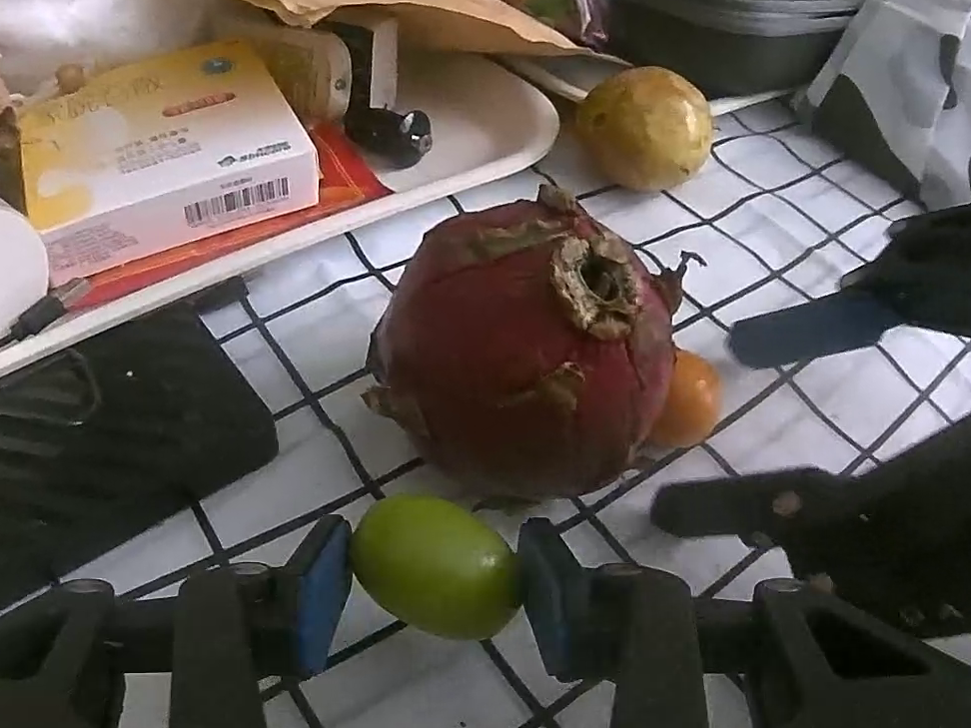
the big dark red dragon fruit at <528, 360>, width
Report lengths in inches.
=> 2.8 inches wide.
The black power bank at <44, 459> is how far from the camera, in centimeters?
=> It's 19.3 centimeters away.
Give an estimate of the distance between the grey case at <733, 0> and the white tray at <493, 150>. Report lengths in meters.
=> Just about 0.147 meters.
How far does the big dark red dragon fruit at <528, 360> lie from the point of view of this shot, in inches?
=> Approximately 6.3 inches.
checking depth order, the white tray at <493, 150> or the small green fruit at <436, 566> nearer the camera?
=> The small green fruit is nearer.
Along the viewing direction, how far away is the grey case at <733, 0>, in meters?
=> About 0.311 meters.
